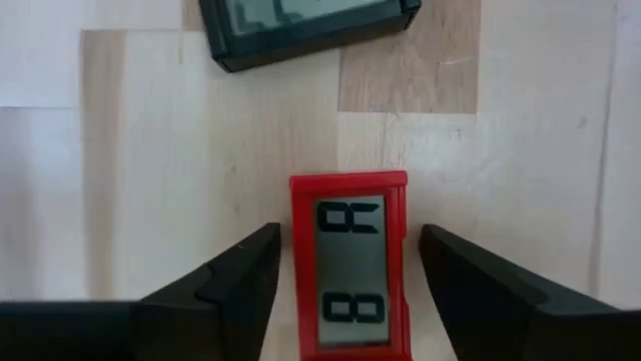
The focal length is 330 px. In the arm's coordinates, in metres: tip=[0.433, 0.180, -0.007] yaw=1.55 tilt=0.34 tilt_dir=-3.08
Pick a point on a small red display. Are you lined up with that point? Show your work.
Small red display: pixel (349, 263)
Going straight down, the gripper lands at: (351, 236)
Gap right in the image ≈ -0.001 m
Gap up in the image ≈ -0.005 m
Image right, in the arm's axes = (cos(yaw), sin(yaw)) = (cos(1.55), sin(1.55)) = (0.021, 1.000)
Image up, in the arm's axes = (-sin(yaw), cos(yaw)) = (-1.000, 0.021)
Move = gap right · image right + gap up · image up = -0.001 · (0.021, 1.000) + (-0.005) · (-1.000, 0.021) = (0.005, -0.001) m
New position = tip + move = (0.433, 0.180) + (0.005, -0.001) = (0.438, 0.179) m
Distance to move = √(0.005² + (-0.001)²) = 0.005 m
Lined up (within 0.02 m)? 0.005 < 0.02, so yes
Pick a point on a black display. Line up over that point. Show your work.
Black display: pixel (299, 23)
Going straight down, the gripper lands at: (351, 236)
Gap right in the image ≈ -0.015 m
Gap up in the image ≈ 0.066 m
Image right, in the arm's axes = (cos(yaw), sin(yaw)) = (cos(1.55), sin(1.55)) = (0.021, 1.000)
Image up, in the arm's axes = (-sin(yaw), cos(yaw)) = (-1.000, 0.021)
Move = gap right · image right + gap up · image up = -0.015 · (0.021, 1.000) + 0.066 · (-1.000, 0.021) = (-0.066, -0.014) m
New position = tip + move = (0.433, 0.180) + (-0.066, -0.014) = (0.367, 0.166) m
Distance to move = √((-0.066)² + (-0.014)²) = 0.067 m
Lined up before moving (within 0.02 m)? 0.067 ≥ 0.02, so no
